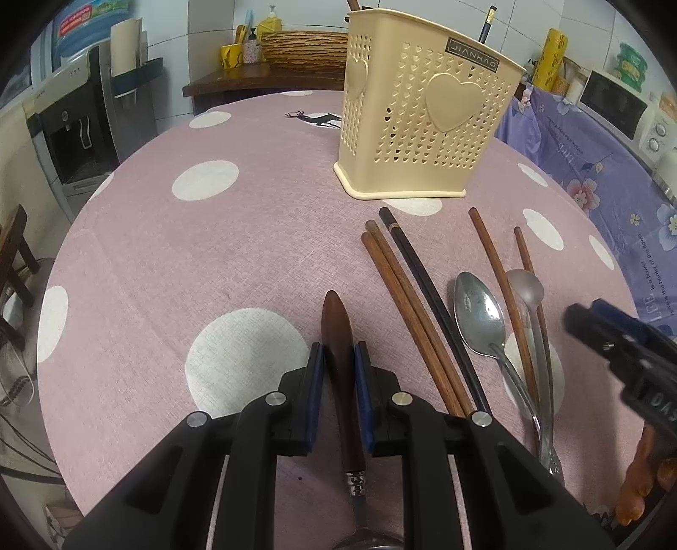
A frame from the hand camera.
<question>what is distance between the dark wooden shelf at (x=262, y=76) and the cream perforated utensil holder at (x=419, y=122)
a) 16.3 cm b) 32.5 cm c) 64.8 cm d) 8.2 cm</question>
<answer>c) 64.8 cm</answer>
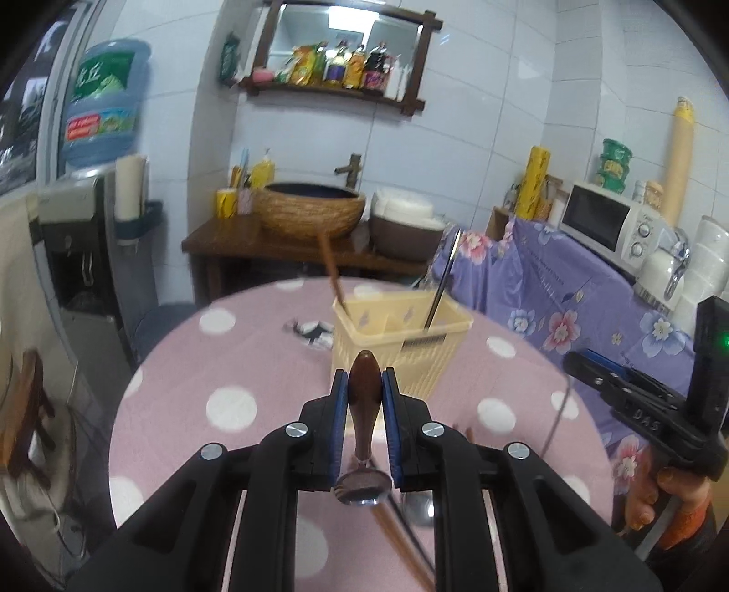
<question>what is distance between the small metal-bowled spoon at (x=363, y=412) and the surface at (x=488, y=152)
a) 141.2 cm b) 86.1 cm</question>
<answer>a) 141.2 cm</answer>
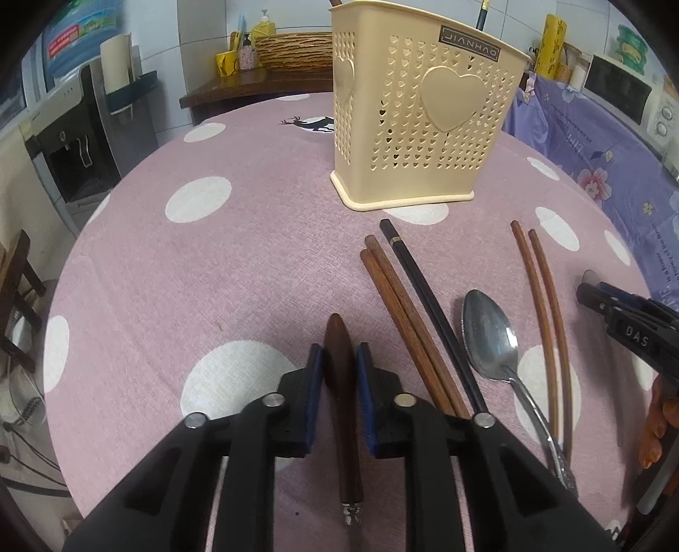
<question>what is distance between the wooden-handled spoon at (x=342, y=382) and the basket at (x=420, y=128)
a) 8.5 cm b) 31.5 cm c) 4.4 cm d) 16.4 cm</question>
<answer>d) 16.4 cm</answer>
